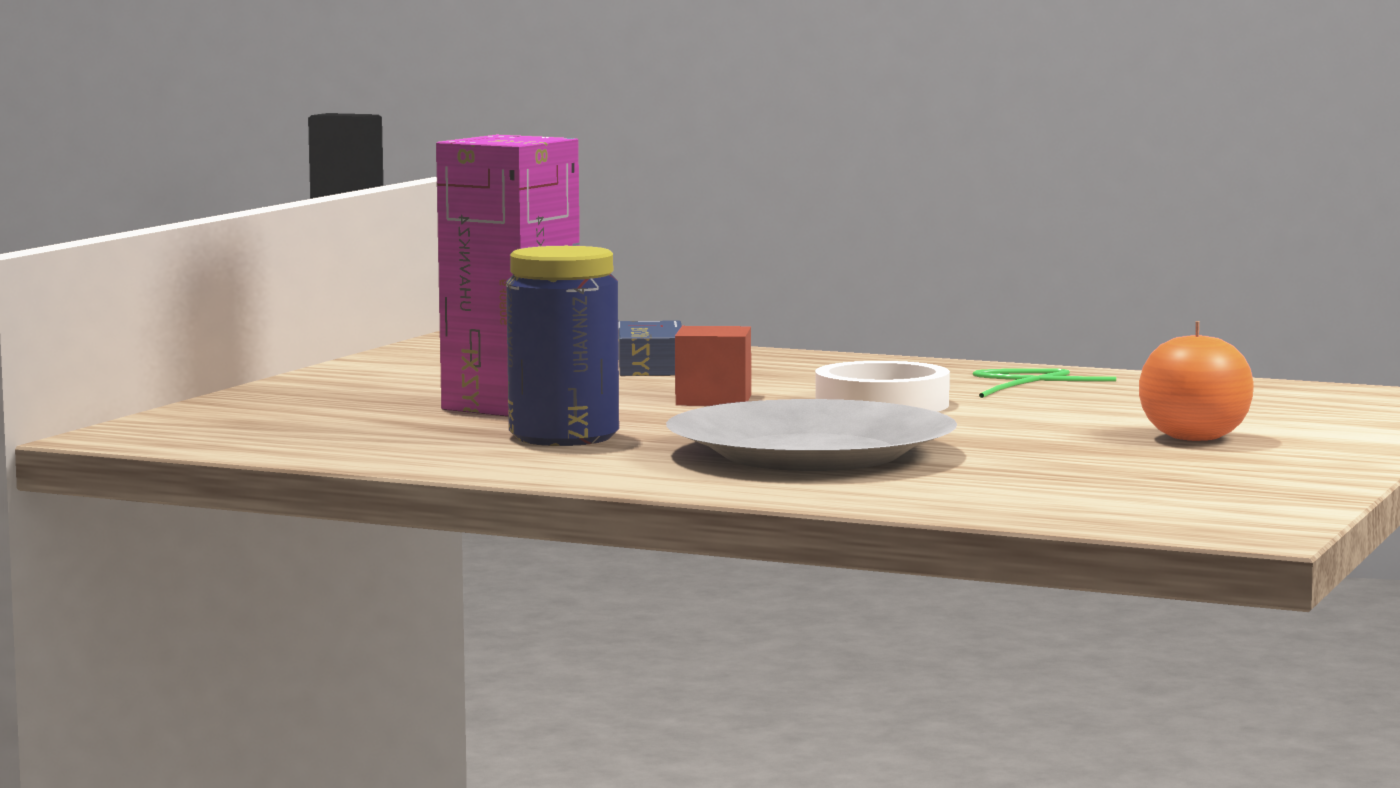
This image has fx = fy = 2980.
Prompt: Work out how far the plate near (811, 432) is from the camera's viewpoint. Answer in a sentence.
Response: The camera depth at the plate near (811, 432) is 197 centimetres.

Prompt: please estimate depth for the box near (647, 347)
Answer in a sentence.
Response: The range from the camera to the box near (647, 347) is 223 centimetres.

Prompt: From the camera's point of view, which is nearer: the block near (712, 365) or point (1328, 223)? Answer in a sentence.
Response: Out of the block near (712, 365) and point (1328, 223), closest to the camera is the block near (712, 365).

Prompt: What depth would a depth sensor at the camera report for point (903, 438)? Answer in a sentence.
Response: The camera sees point (903, 438) at a depth of 193 centimetres.

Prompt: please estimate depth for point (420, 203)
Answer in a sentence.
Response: The estimated depth of point (420, 203) from the camera is 243 centimetres.

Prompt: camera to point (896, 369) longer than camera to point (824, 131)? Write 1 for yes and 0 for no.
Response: 0

